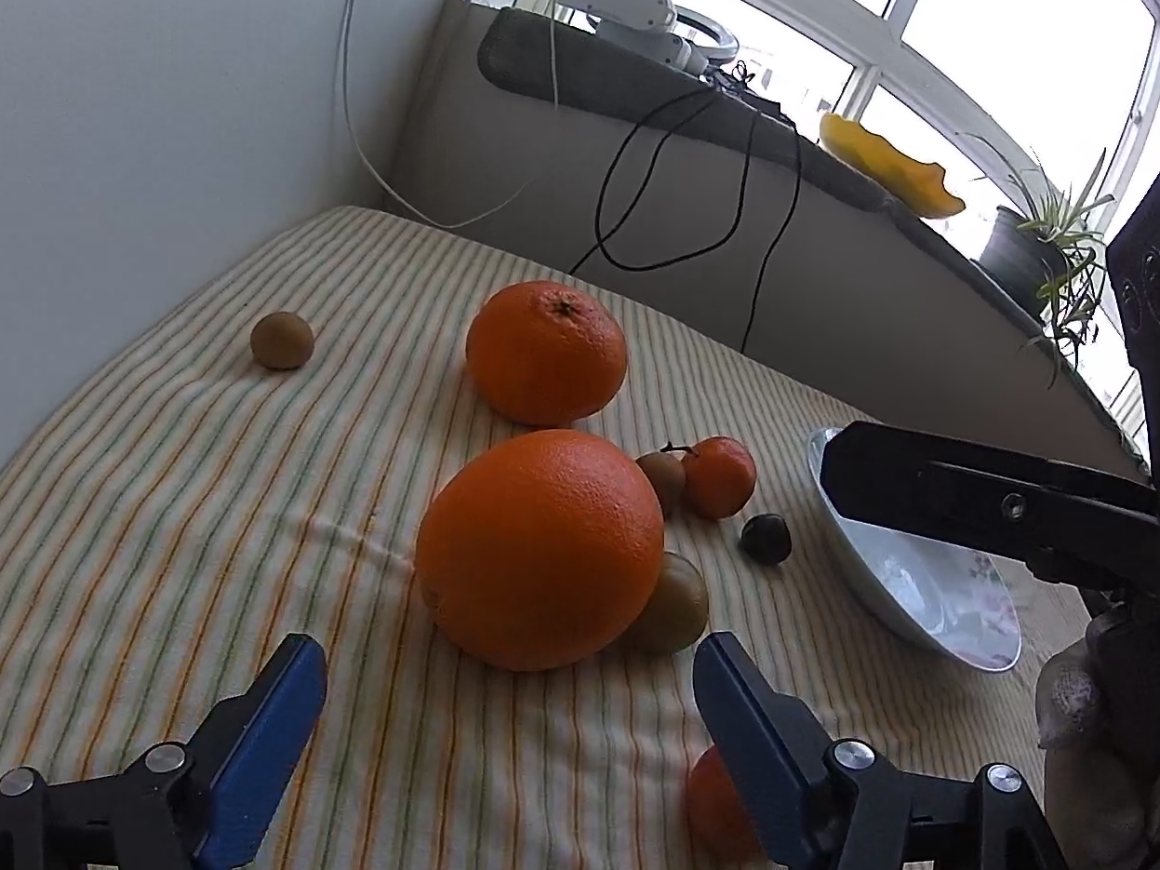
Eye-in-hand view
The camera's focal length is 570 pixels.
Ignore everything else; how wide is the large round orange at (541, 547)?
~0.070m

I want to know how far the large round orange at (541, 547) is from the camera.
~0.134m

